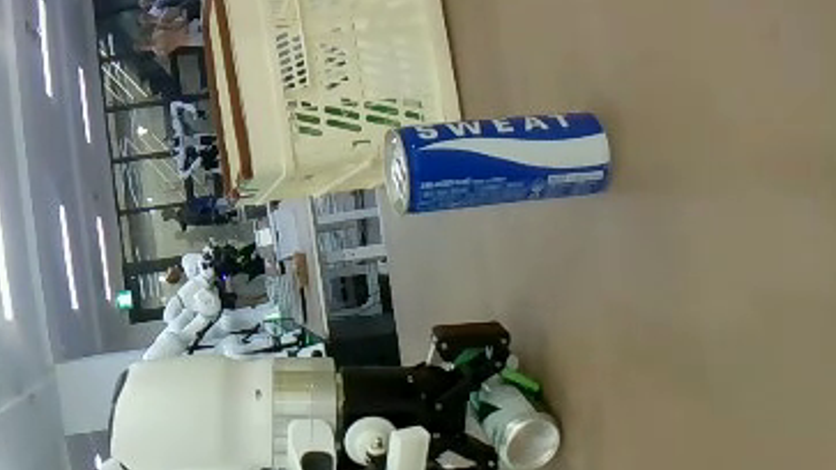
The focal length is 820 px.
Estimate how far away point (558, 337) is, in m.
0.600
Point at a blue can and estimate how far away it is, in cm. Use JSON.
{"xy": [494, 164], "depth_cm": 45.9}
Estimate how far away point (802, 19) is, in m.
0.276
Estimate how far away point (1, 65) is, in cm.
487.8
